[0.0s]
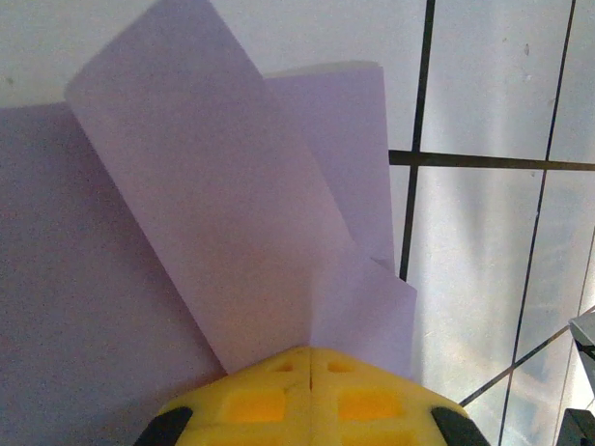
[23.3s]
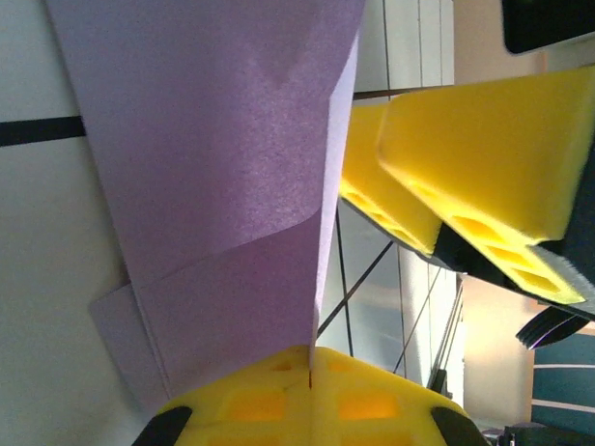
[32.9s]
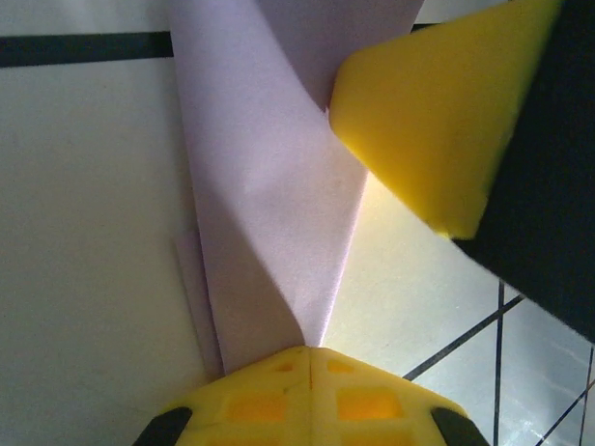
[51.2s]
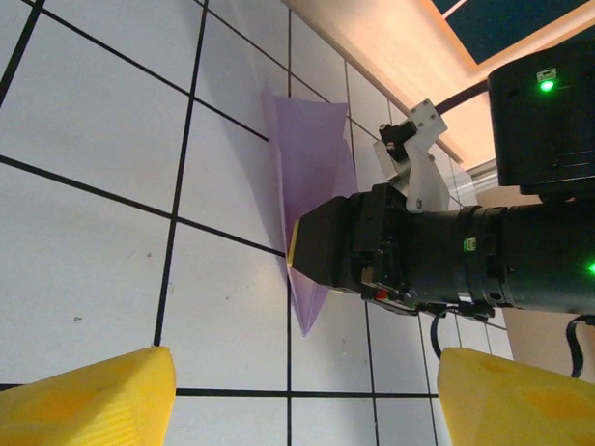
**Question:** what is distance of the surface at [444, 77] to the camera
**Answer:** 56.6 cm

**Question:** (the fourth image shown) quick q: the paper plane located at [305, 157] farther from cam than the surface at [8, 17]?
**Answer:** yes

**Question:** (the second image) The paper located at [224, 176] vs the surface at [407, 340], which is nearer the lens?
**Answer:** the paper located at [224, 176]

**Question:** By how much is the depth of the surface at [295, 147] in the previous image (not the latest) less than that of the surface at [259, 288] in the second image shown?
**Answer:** 3.5 cm

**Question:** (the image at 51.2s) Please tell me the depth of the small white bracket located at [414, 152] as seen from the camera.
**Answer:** 25.1 cm

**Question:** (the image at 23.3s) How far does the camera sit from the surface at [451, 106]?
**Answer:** 7.5 cm

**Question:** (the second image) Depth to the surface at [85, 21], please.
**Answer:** 7.4 cm

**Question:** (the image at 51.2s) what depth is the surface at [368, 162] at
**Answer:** 45.1 cm

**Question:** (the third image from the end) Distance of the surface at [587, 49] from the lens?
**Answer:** 12.8 cm

